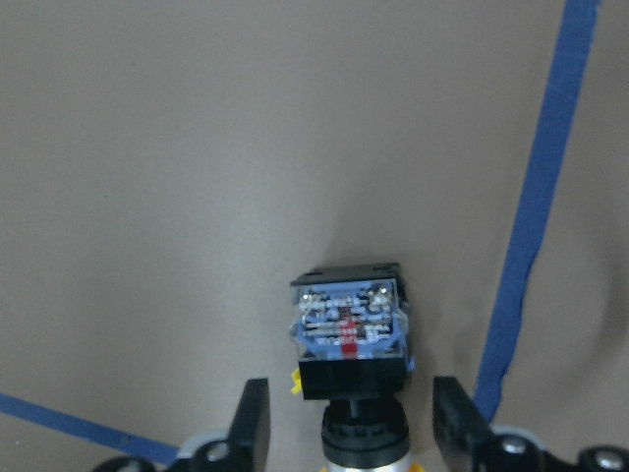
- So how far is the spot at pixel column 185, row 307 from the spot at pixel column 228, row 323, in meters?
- roughly 0.019 meters
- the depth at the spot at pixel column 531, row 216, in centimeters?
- I'd say 14.8 centimeters.
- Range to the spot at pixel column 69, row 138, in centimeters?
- The depth is 18.2 centimeters.
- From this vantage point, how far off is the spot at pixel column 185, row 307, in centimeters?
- 18.1 centimeters or so.
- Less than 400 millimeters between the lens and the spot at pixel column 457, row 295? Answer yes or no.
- Yes.
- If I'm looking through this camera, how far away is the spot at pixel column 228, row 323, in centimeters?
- Somewhere near 17.8 centimeters.
